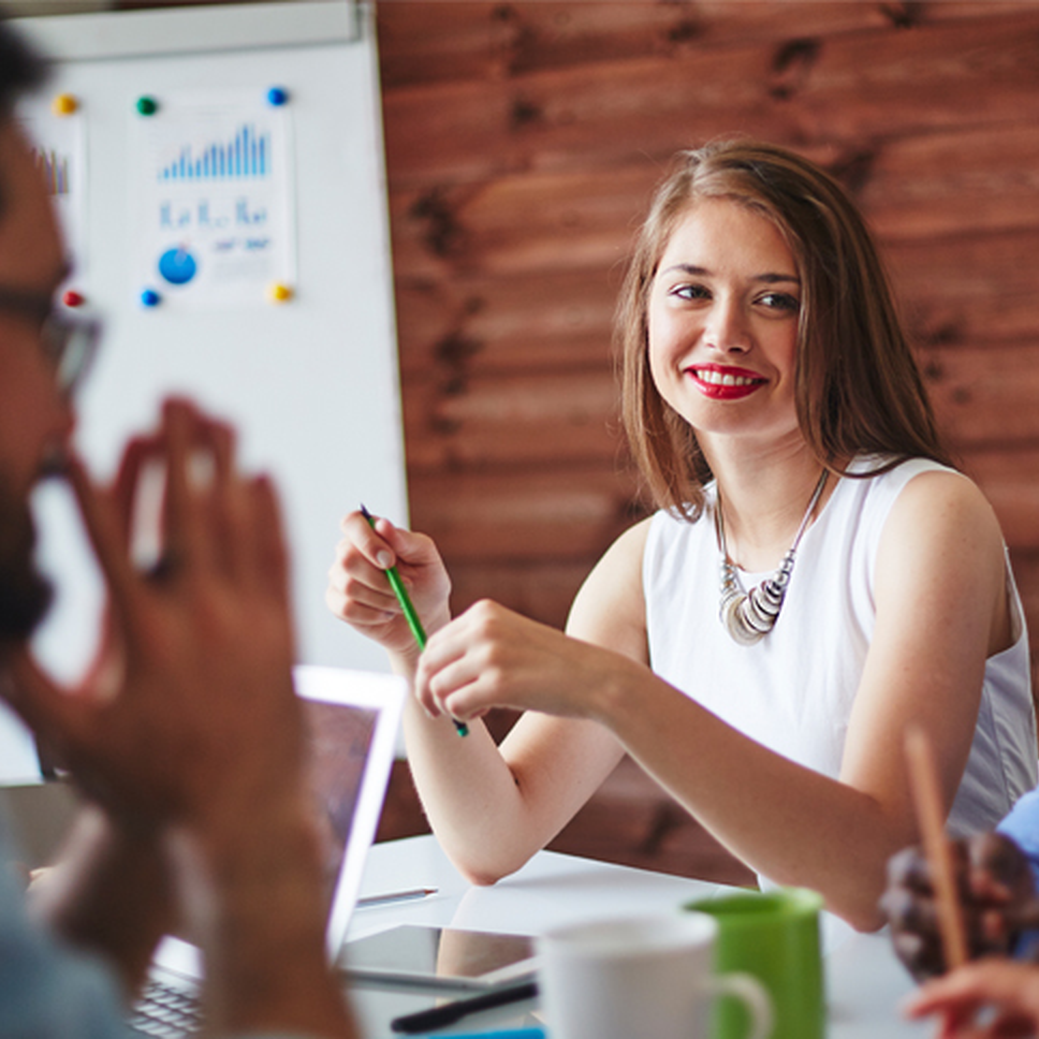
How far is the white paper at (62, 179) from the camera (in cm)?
256.2
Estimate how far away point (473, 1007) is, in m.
0.937
